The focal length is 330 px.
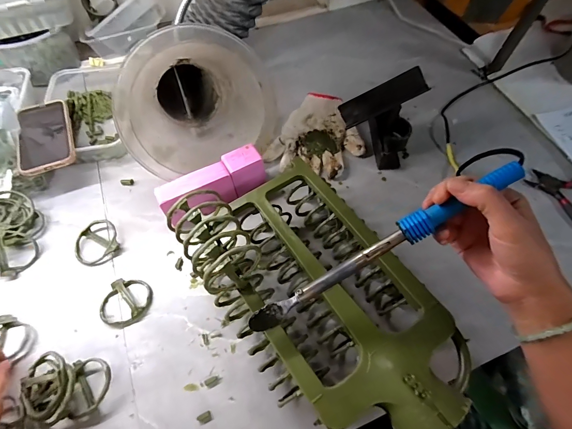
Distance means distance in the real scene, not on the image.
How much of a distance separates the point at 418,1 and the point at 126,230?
1.00 m

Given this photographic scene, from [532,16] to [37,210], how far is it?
36.70 inches

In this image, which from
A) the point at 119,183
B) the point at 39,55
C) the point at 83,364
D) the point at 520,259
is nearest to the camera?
the point at 520,259

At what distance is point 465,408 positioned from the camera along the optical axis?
0.28m

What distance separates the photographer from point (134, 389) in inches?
15.54

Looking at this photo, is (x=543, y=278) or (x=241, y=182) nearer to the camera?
(x=543, y=278)

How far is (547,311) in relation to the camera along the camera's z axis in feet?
0.90

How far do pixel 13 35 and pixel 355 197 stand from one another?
0.69m

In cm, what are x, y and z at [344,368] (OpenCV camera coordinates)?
(7.3, 19.2, 39.8)

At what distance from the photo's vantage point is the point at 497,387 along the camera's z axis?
920mm

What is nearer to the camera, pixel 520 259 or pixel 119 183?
pixel 520 259

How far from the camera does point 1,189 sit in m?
0.53

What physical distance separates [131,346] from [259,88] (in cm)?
39.9

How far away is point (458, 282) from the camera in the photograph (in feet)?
1.45

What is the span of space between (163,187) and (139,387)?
26.1 centimetres

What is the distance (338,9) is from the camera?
0.85 meters

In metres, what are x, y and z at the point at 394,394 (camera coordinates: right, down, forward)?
(0.102, 0.169, 0.299)

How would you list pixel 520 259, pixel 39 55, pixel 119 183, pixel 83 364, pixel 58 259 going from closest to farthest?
pixel 520 259, pixel 83 364, pixel 58 259, pixel 119 183, pixel 39 55

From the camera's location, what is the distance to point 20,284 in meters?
0.47

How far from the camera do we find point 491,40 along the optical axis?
2.434 feet

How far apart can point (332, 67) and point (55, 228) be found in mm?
631

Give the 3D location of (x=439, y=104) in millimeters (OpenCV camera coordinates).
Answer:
(303, -216, 646)

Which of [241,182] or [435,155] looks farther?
[435,155]
